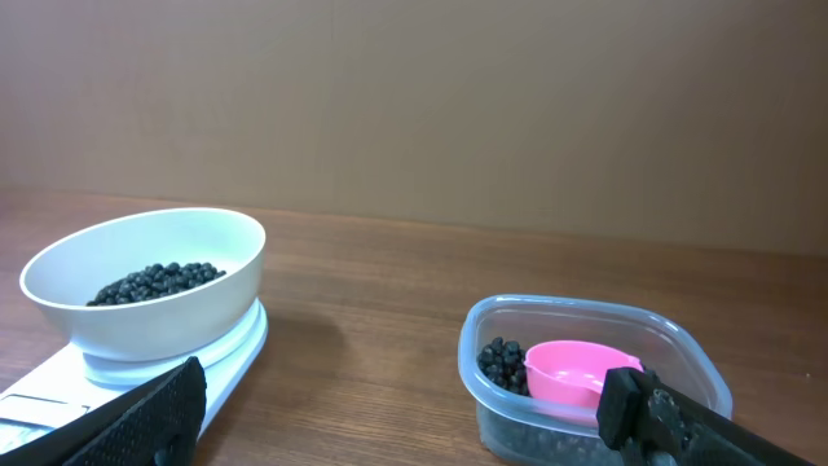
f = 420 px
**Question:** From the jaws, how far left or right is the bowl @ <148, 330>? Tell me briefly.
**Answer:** 17.4 cm to the left or so.

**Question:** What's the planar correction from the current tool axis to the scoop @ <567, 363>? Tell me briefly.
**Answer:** Move 11.5 cm to the right and 14.4 cm down.

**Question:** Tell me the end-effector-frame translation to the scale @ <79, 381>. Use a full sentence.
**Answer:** It's 24.5 cm to the left, 15.6 cm down and 16.0 cm forward.

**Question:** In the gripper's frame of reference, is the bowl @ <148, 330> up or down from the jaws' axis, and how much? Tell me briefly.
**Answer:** The gripper should go 10.2 cm down.

